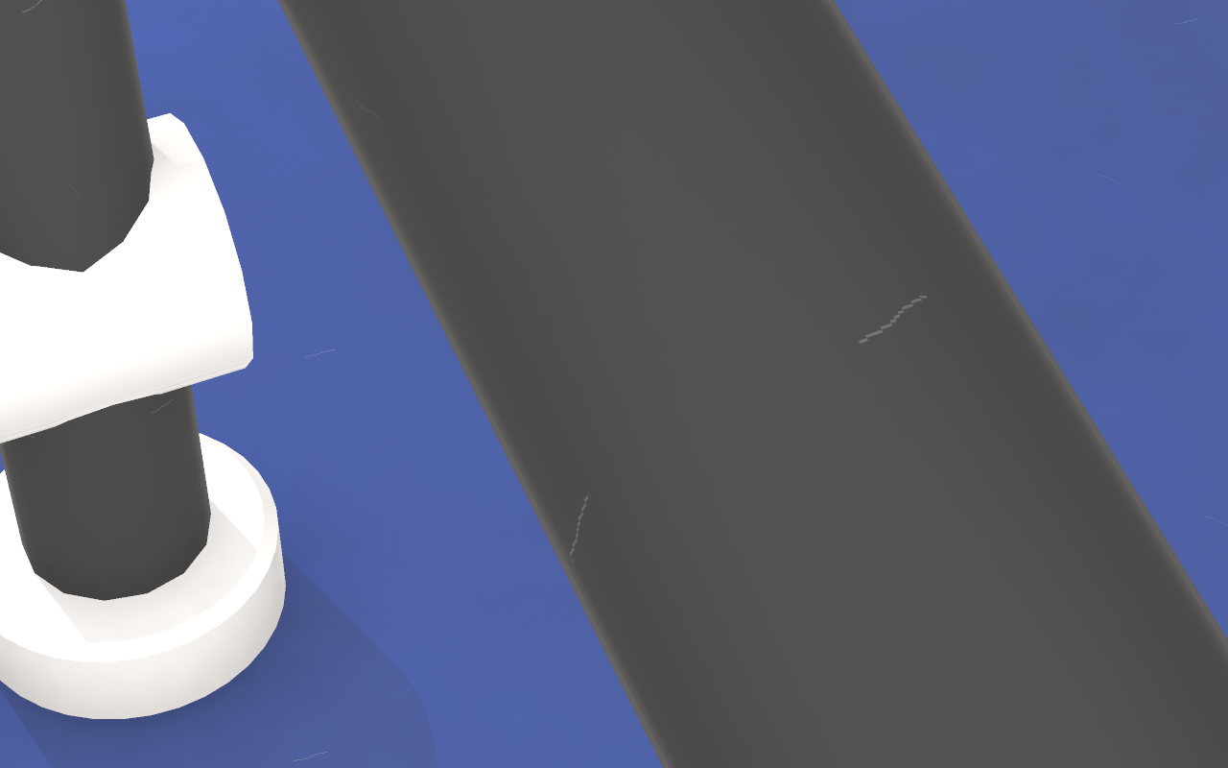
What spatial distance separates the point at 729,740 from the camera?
239mm

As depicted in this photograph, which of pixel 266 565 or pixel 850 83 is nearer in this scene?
pixel 850 83

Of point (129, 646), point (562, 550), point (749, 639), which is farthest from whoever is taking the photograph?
point (129, 646)

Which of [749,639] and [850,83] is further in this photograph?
[850,83]

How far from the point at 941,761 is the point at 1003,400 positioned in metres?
0.04

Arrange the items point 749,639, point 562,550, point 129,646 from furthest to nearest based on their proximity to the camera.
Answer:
point 129,646 > point 562,550 > point 749,639

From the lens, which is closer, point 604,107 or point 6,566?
point 604,107

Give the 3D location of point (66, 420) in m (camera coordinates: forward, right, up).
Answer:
(0.681, -0.149, -0.010)

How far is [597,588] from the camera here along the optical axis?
0.25m

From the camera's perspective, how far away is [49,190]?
0.63 m

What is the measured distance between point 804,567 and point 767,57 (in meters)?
0.06

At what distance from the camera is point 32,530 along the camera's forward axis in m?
0.73

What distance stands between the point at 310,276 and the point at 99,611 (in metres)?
0.19

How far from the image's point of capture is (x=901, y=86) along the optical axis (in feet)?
3.18

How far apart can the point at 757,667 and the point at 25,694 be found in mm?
549

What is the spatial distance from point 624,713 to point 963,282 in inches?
20.21

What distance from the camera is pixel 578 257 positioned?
0.829ft

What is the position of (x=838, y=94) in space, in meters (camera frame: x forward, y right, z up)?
(0.262, 0.023, 0.030)

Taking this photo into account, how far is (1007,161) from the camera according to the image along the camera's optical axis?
93.8cm

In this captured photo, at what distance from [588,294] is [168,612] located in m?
0.51

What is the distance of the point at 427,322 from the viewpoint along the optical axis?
873 millimetres

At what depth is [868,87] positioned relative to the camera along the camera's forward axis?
266 mm

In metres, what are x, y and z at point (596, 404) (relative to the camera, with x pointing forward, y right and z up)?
(0.250, -0.002, -0.002)
